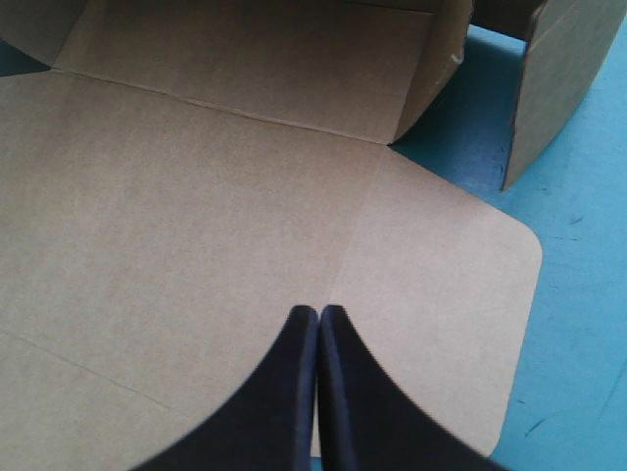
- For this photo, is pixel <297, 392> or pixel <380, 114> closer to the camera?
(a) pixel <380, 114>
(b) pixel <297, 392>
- b
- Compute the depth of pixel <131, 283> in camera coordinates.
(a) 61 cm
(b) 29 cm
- b
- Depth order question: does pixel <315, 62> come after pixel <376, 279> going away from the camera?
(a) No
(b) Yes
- b
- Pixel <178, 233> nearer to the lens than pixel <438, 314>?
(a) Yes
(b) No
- b
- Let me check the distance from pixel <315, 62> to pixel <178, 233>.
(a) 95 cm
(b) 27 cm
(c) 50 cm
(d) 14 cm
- d
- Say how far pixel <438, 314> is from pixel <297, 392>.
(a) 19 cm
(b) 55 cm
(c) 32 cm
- a
